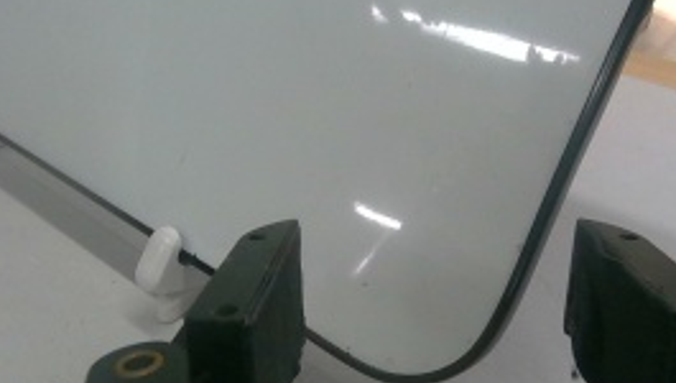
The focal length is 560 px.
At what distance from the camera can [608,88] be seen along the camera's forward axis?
138 millimetres

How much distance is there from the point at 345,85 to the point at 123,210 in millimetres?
101

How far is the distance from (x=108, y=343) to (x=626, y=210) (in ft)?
0.750

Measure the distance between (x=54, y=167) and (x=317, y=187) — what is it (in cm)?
13.0

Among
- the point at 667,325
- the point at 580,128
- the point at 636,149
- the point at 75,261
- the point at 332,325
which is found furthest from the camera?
the point at 636,149

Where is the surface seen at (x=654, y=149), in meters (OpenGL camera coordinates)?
(0.173, 0.023, -0.291)

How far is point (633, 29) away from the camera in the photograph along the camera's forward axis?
136mm

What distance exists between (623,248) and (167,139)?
168 mm

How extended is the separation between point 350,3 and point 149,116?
0.089m

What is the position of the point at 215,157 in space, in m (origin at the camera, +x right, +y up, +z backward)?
(-0.042, 0.012, -0.197)

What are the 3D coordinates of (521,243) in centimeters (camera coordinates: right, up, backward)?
(4.8, -1.4, -14.1)

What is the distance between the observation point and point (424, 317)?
0.151 metres

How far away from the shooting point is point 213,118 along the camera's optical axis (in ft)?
0.657

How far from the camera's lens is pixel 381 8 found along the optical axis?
0.172 metres

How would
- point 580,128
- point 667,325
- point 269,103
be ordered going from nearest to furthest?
1. point 667,325
2. point 580,128
3. point 269,103

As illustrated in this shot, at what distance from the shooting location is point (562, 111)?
141 mm

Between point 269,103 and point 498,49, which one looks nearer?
point 498,49

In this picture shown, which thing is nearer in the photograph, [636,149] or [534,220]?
[534,220]

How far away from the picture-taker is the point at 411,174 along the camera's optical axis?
0.523 feet

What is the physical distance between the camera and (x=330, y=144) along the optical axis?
17.4 cm

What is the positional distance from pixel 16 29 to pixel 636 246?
28.0 cm

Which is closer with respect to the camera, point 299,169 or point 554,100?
point 554,100

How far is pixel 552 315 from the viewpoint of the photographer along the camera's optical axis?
0.206m
